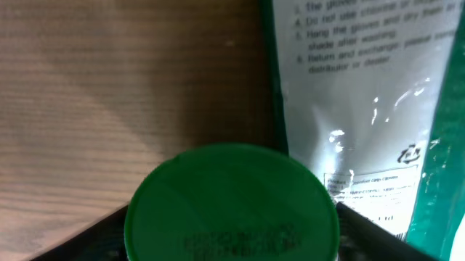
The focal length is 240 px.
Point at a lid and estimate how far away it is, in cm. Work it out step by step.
Location: (229, 204)
Endpoints: (131, 202), (331, 202)
Apparent size = 331 - 131 = 200 px
True size ≈ 6.2 cm
Distance from the camera = focal length * true size / apparent size = 240 * 6.2 / 200 = 7.4 cm
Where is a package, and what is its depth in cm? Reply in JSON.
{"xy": [359, 51], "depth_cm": 7.0}
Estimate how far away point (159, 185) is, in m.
0.075
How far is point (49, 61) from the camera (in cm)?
9.1
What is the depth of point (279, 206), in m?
0.073
